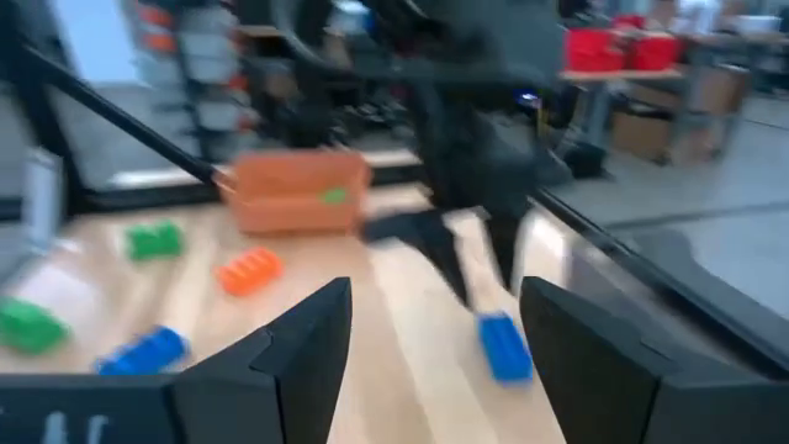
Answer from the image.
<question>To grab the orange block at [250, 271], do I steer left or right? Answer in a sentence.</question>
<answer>To grasp the orange block at [250, 271], the jaws have to slide left.</answer>
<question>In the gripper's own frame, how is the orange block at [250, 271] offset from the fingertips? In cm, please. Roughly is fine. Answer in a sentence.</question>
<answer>Using the gripper's own axes, the move from the fingertips to the orange block at [250, 271] is 18cm left, 15cm down and 31cm forward.</answer>
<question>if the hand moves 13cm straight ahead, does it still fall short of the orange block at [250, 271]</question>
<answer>yep</answer>
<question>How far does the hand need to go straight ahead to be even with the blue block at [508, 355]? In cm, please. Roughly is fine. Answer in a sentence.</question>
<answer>Ignoring sideways offset, the blue block at [508, 355] is ahead of the fingertips along the gripper's pointing direction by 18cm.</answer>
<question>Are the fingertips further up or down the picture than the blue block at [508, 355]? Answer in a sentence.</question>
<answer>The fingertips are further up in the picture.</answer>
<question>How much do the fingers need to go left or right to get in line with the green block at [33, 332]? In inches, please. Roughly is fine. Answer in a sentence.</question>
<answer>To be in line with the green block at [33, 332], the fingertips should slide 13in left.</answer>
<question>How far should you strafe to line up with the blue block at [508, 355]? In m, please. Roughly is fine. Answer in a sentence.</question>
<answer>Measured left/right from the fingertips, the blue block at [508, 355] sits 0.08m right.</answer>
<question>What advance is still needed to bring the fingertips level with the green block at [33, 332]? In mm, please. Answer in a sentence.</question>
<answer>Looking down the gripper's axis, the fingertips are behind the green block at [33, 332] by 208mm.</answer>
